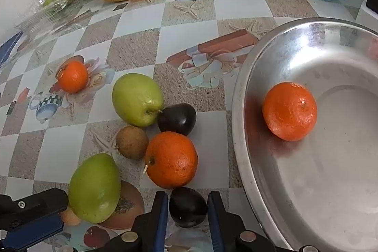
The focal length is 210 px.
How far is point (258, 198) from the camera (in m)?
0.102
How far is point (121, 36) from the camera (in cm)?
23.2
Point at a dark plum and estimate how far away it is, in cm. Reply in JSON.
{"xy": [176, 119], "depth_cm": 14.4}
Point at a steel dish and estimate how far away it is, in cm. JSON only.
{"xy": [254, 148], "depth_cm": 12.3}
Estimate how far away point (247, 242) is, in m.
0.073
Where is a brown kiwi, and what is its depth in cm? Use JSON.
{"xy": [132, 142], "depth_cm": 14.5}
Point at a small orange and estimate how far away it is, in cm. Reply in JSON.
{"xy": [72, 76], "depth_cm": 19.2}
